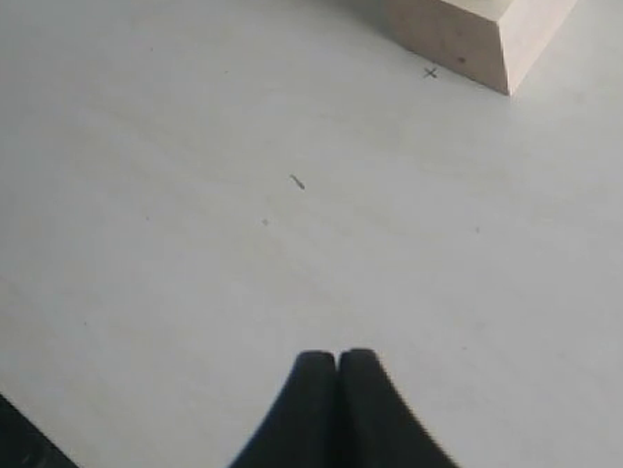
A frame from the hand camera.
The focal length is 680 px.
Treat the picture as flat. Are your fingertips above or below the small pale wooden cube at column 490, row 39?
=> Below.
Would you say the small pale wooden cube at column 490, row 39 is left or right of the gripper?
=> Right.
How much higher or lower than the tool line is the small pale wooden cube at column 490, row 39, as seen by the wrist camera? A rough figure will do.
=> Up: 3 cm.
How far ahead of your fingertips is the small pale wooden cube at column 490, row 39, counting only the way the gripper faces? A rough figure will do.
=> 26 cm.
